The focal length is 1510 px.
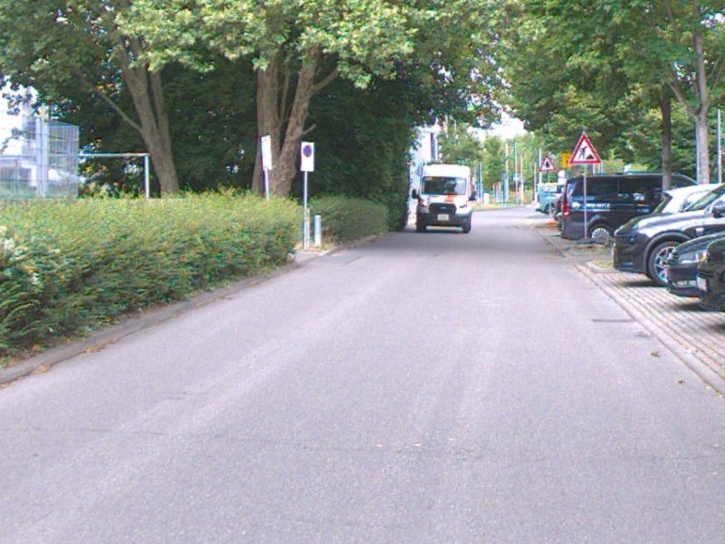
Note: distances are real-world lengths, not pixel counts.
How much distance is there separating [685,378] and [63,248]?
5623mm

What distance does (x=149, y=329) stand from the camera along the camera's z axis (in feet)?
56.5

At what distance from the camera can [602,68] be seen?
3393cm

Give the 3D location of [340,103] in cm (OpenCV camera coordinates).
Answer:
(-69, -515, 4874)

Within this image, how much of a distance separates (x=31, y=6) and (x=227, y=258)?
20.5 metres

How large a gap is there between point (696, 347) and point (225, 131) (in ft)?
115

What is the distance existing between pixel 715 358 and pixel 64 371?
5808 millimetres

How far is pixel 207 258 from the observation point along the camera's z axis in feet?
70.1

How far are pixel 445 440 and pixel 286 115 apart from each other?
35.2m

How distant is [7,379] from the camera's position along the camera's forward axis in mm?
12373

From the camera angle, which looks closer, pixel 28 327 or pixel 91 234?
pixel 28 327

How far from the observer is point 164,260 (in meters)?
17.7

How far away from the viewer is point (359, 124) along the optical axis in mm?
49433

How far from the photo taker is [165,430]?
1016 cm

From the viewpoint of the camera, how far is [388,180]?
168 ft

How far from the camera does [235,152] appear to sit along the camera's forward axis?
48.2 m

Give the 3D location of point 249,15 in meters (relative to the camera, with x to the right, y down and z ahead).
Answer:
(-2.62, -5.75, 35.82)

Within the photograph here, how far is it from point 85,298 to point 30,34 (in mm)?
31848

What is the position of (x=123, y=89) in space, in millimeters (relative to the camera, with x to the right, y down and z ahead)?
(-8152, -5980, 52947)
